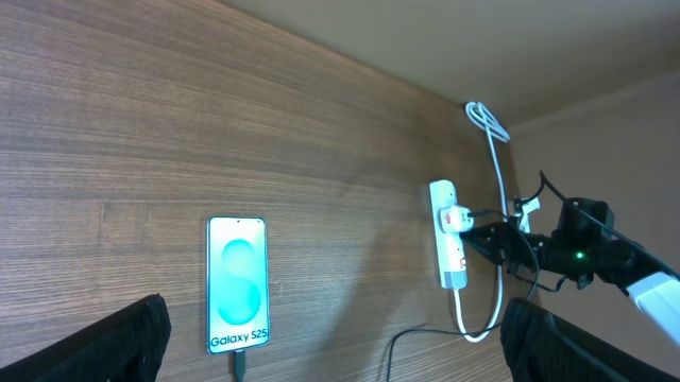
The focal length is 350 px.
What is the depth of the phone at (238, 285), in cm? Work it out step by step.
Actual size: about 14.2 cm
Edges: (238, 218), (238, 348)
Size in pixels = 348 - 218 = 130 px
Distance = focal length * actual size / size in pixels = 350 * 14.2 / 130 = 38.2 cm
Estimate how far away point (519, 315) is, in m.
0.088
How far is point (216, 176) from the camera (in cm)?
40.2
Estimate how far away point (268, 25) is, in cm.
50.2
